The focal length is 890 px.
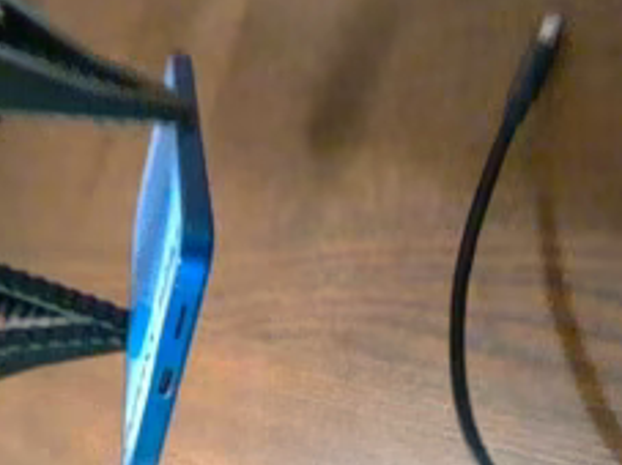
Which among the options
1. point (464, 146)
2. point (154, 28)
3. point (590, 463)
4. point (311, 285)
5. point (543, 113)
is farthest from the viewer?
point (154, 28)

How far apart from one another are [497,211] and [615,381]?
0.205 ft

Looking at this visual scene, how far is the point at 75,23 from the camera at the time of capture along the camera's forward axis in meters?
0.585

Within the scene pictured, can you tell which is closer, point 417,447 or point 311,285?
point 417,447

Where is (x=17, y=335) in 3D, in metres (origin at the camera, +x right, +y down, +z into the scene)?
(-0.092, 0.032, 0.276)

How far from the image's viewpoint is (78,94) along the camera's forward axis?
23.7 cm

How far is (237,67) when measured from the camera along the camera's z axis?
1.340ft

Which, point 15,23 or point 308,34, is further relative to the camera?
point 308,34

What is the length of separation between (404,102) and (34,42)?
0.420 feet

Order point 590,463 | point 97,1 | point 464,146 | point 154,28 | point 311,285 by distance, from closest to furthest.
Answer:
point 590,463 < point 464,146 < point 311,285 < point 154,28 < point 97,1

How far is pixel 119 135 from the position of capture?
50.9cm

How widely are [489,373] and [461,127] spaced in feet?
0.257

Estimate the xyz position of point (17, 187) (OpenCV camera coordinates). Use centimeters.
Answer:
(-22.0, -3.4, 65.3)

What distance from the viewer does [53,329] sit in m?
0.282

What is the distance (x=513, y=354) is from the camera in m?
0.266

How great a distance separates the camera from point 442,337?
0.950 feet

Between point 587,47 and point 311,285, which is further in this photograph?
point 311,285

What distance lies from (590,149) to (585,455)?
0.083 meters

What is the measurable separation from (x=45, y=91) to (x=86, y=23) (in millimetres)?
356

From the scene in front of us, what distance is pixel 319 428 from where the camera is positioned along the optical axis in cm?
33.8

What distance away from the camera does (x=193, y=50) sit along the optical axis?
44.6 centimetres

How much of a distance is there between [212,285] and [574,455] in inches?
8.03

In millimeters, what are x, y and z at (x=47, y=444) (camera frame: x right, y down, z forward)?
(-166, 134, 558)
